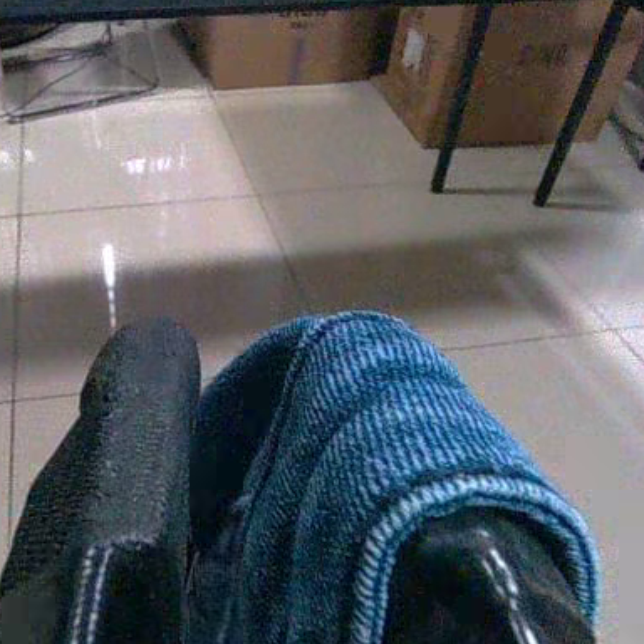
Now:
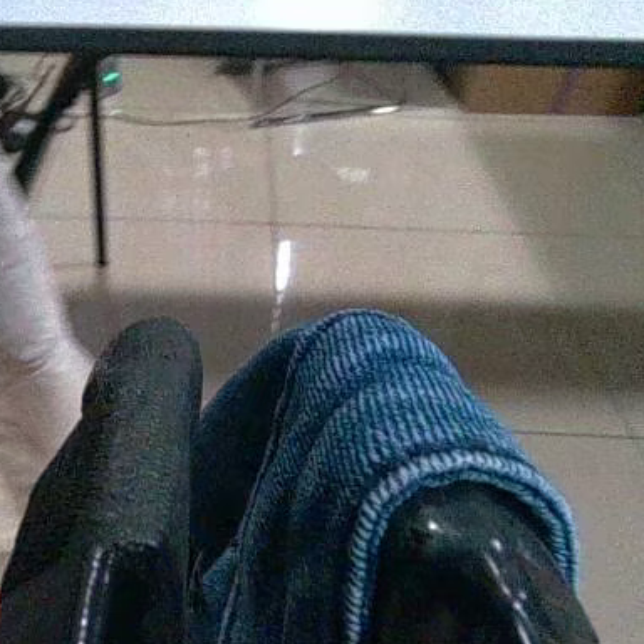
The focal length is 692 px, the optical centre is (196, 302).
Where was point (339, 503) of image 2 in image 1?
on the gripper
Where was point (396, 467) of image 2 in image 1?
on the gripper
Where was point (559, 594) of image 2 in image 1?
on the gripper
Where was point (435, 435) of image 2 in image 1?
on the gripper
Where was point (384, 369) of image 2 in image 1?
on the gripper
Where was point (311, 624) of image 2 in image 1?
on the gripper
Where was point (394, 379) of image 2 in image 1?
on the gripper
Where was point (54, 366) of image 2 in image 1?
out of view
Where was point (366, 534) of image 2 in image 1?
on the gripper
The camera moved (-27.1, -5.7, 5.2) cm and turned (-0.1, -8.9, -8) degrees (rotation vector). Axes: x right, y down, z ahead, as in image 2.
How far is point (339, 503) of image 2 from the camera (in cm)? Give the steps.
Match in image 1: it moves with the camera, so can't triangulate
Estimated depth: about 6.4 cm
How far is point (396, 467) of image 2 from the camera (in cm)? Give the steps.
Match in image 1: it moves with the camera, so can't triangulate
Estimated depth: about 6.2 cm
